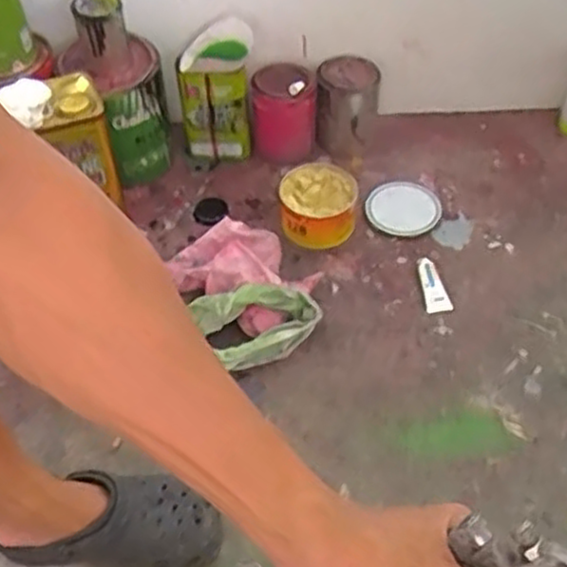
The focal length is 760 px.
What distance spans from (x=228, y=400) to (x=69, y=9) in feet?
3.516

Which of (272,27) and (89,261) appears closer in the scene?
(89,261)

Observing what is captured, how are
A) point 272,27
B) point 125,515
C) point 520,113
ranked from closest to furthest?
point 125,515
point 272,27
point 520,113

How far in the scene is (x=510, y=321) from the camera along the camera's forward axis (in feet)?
3.829

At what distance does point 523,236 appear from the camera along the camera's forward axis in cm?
127.8

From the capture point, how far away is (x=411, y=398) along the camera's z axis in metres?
1.069

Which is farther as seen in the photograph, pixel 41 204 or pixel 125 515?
pixel 125 515

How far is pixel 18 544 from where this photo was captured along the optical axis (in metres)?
0.873

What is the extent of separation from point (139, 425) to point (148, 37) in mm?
1085

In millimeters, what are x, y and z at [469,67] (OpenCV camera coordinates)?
(385, -443, 1586)

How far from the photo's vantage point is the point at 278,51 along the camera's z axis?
138.3cm

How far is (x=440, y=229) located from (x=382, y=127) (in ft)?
1.081

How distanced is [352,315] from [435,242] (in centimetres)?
20.6

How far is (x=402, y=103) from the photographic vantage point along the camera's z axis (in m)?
1.566

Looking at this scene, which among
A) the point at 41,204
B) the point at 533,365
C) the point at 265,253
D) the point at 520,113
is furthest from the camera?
the point at 520,113

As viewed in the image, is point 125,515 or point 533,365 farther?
point 533,365

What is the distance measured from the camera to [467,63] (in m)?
1.573

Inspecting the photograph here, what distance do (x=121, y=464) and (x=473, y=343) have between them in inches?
21.02

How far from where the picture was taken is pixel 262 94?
1.338 metres

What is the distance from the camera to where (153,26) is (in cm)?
132.7

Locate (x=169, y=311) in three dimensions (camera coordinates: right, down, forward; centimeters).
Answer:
(-5.5, 1.4, 37.4)

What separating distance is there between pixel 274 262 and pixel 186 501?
1.412 feet

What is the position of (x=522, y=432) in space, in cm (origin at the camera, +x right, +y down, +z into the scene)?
(32.7, 20.4, 101.8)
